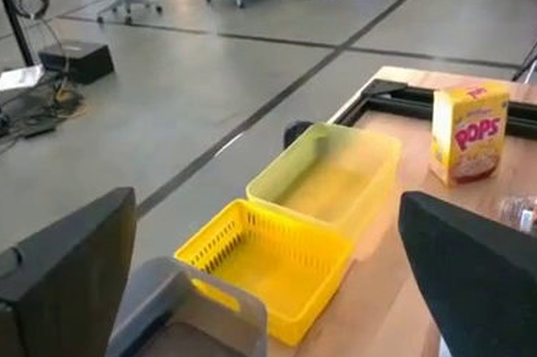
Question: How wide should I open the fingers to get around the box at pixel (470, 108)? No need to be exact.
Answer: 8 centimetres

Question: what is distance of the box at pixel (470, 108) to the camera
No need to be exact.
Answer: 54 centimetres

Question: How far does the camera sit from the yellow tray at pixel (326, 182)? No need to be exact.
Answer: 64 centimetres

